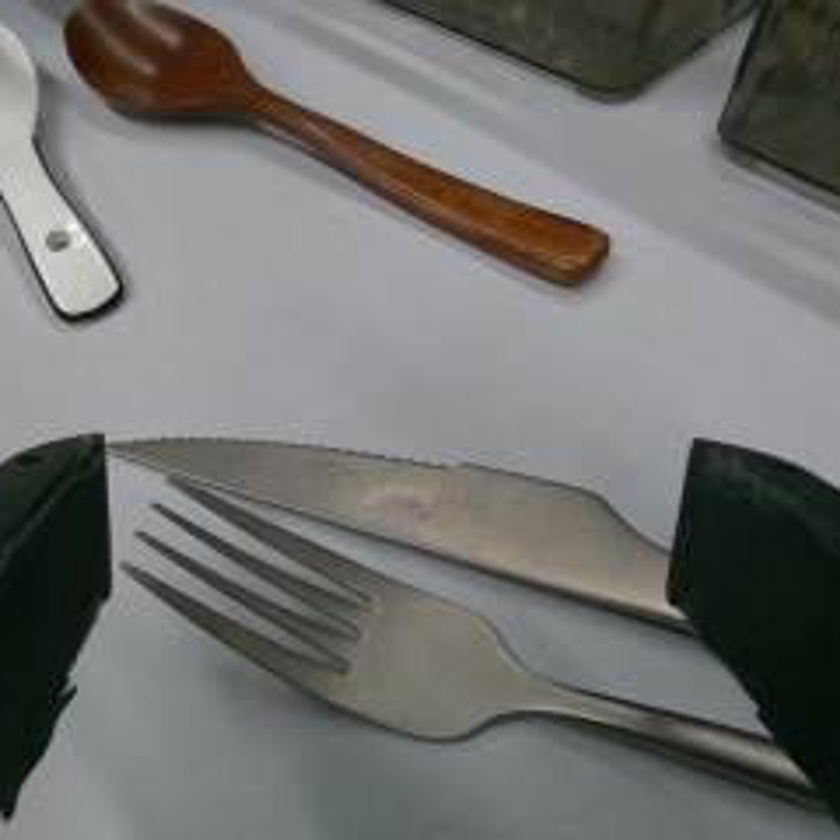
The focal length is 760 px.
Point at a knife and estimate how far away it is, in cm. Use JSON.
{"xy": [530, 530], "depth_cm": 13.4}
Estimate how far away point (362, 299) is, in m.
0.173
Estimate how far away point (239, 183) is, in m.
0.204
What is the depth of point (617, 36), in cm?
19.3
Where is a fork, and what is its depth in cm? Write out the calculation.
Location: (414, 666)
Edge pixels: (447, 739), (496, 630)
Apparent size = √((496 − 447)² + (739 − 630)²) = 120 px
Actual size ≈ 1.9 cm
Distance from the camera = focal length × actual size / apparent size = 760 × 1.9 / 120 = 12.0 cm
